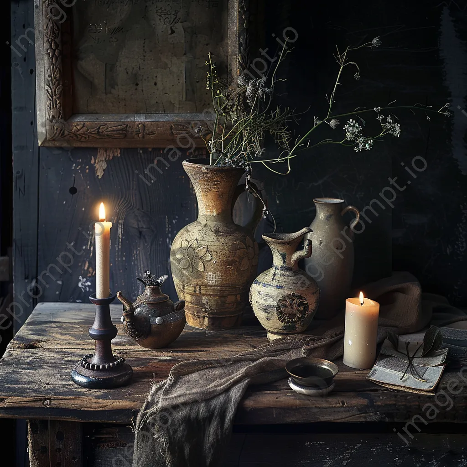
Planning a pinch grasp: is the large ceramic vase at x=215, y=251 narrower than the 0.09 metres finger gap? no
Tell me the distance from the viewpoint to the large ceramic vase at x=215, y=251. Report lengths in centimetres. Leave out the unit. 149.2
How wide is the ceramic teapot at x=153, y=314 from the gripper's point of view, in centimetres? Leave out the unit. 11.2
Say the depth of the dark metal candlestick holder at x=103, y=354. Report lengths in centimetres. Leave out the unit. 133.1
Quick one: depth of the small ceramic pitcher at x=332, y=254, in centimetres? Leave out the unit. 154.6
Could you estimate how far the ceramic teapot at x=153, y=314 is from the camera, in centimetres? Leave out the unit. 142.9
